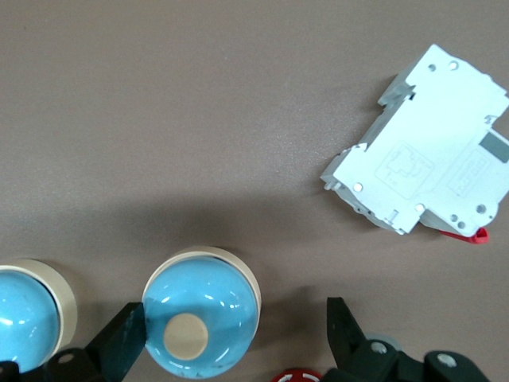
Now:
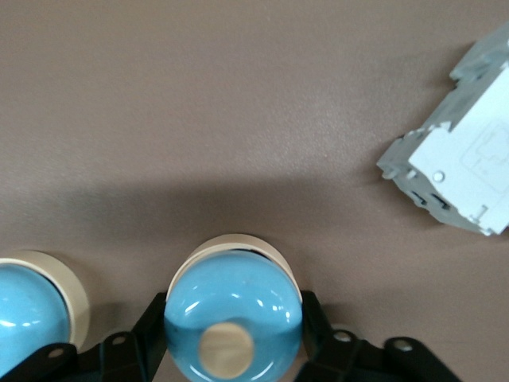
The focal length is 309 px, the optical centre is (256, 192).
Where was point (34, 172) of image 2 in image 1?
[29, 190]
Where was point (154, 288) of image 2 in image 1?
[134, 289]
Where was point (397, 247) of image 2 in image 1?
[341, 247]
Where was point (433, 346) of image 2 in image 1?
[375, 333]
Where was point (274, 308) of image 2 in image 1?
[230, 300]
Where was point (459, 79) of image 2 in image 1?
[385, 106]
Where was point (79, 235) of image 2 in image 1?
[68, 245]
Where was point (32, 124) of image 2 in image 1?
[27, 150]
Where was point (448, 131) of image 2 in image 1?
[364, 151]
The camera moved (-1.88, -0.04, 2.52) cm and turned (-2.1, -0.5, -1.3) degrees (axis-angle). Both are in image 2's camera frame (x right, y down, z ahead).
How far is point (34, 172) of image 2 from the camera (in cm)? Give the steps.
Match in image 1: (29, 190)
Lens distortion: small
Without the rotation = (29, 190) rotated by (2.1, 0.5, 1.3) degrees = (33, 174)
Disparity in y = 174 − 172 = 2 px, too small to triangulate
Depth by eye ≈ 14.8 cm
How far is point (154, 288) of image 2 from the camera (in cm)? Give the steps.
Match in image 1: (134, 289)
Lens distortion: small
Without the rotation = (134, 289) rotated by (2.1, 0.5, 1.3) degrees = (136, 274)
Disparity in x = 136 − 154 = -18 px
Pixels from centre = 136 − 256 = -120 px
Depth = (focal length × move right − pixels from centre × move ahead) / disparity = (309 × (-1.88) − (-120) × 2.52) / (-18) = (-580.92 − (-302.4)) / (-18) = -278.52 / (-18) = 15.5 cm
